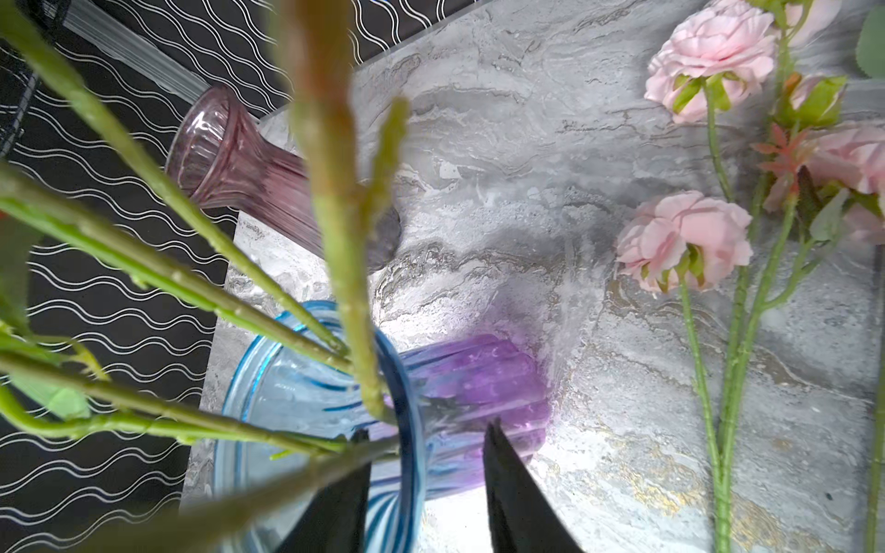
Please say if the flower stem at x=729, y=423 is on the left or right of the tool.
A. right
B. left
A.
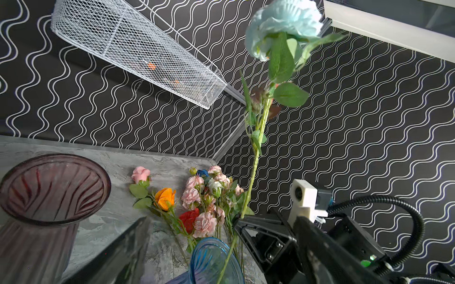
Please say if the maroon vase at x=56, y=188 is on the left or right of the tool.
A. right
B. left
B.
